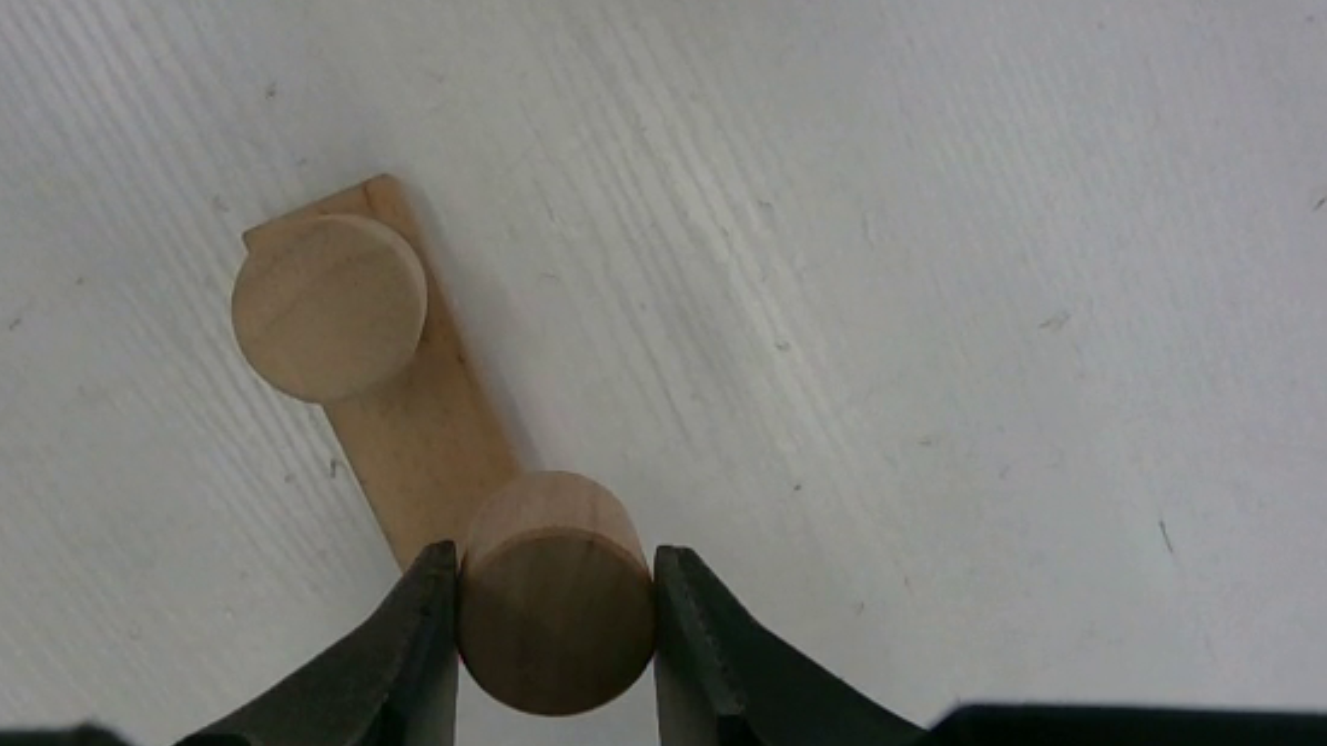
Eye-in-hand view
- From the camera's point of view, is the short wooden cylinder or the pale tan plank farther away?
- the pale tan plank
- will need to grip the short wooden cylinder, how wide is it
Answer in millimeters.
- roughly 30 millimeters
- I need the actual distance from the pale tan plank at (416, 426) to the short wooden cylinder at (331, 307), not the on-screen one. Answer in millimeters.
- roughly 40 millimeters
